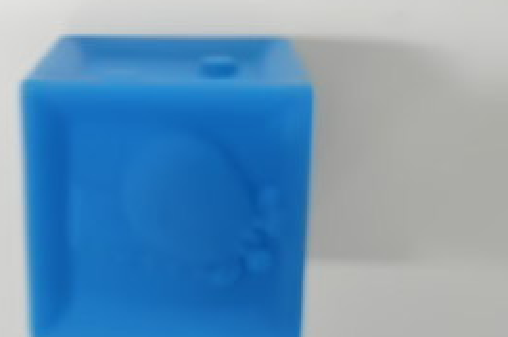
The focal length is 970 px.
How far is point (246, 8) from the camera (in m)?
0.22
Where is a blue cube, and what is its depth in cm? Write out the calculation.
Pixel: (165, 146)
Edges: (27, 190), (307, 190)
Size in pixels = 307 − 27 = 280 px
Actual size ≈ 5.4 cm
Depth = focal length × actual size ÷ size in pixels = 970 × 5.4 ÷ 280 = 18.7 cm
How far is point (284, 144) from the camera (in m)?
0.18
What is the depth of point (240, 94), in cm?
18.2
